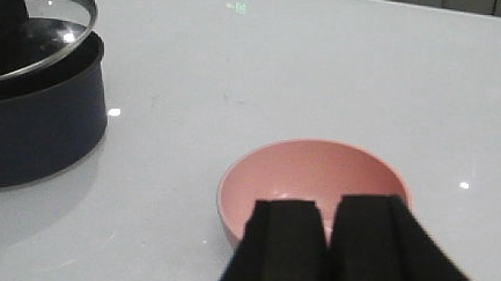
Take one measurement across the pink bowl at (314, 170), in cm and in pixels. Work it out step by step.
Actual size ≈ 13.4 cm
Edges: (218, 196), (403, 182)
Size in pixels = √((403 - 218)² + (196 - 182)²) = 186 px
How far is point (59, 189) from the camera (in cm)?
47.6
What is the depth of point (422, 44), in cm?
78.7
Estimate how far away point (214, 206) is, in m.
0.471
